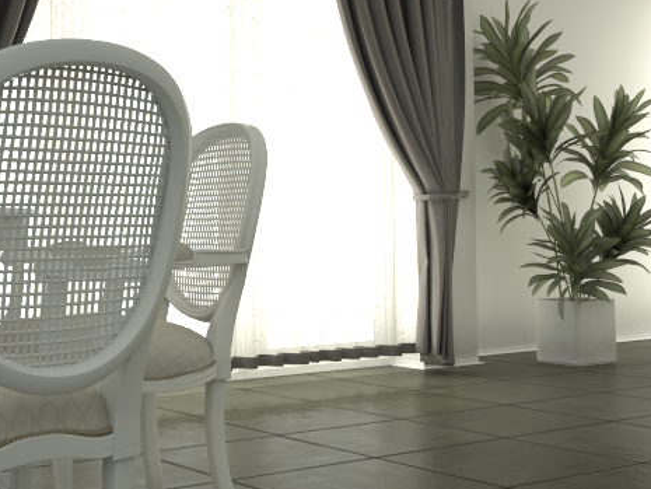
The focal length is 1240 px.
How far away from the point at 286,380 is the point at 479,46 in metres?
2.45

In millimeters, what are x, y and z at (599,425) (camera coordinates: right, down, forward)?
(1064, 699, 4839)

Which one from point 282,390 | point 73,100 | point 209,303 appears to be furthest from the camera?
point 282,390

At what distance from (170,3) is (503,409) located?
94.6 inches

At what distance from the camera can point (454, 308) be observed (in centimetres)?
690

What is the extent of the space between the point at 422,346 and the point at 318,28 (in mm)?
1722

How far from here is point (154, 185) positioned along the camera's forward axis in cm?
197

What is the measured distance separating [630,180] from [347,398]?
101 inches

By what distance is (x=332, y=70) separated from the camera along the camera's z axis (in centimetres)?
630

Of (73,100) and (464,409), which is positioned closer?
(73,100)

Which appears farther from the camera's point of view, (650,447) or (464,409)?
(464,409)

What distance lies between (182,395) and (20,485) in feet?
11.1

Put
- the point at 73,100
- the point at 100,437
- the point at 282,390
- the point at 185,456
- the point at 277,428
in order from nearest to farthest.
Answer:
the point at 73,100, the point at 100,437, the point at 185,456, the point at 277,428, the point at 282,390

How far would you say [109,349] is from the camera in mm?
1926

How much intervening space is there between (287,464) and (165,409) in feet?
4.47

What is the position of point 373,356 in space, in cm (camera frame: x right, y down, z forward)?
(25, 58, 642)

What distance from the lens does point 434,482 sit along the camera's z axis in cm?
379

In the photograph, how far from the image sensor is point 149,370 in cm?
282

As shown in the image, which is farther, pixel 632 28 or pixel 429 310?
pixel 632 28

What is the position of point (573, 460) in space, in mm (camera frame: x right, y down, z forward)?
(820, 713, 4133)

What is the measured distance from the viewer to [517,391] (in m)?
5.82

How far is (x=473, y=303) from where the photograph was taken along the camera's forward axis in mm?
6990

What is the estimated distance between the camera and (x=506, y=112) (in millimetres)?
7368
